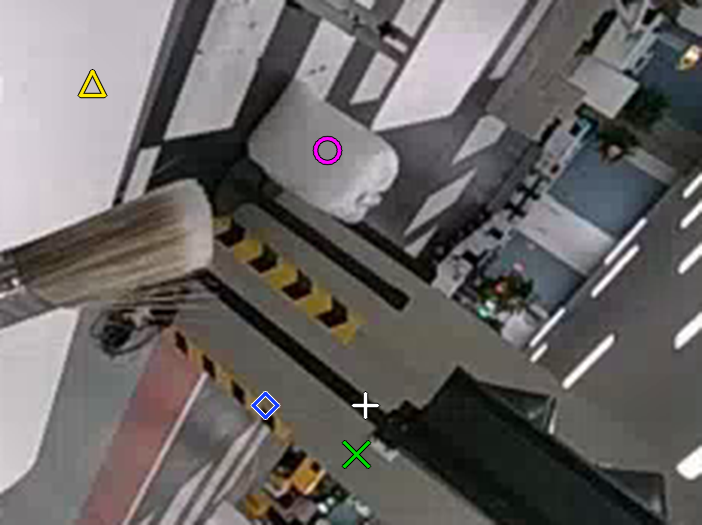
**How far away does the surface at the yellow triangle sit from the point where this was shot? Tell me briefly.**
Looks like 0.54 m.

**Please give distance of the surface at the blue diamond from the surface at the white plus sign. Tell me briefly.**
Approximately 1.16 m.

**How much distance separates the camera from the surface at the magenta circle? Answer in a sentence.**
I'd estimate 2.55 m.

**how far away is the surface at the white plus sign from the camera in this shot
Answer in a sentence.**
The surface at the white plus sign sits about 1.86 m away.

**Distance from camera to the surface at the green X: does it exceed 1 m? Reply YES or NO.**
YES

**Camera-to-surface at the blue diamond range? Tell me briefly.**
Roughly 2.91 m.

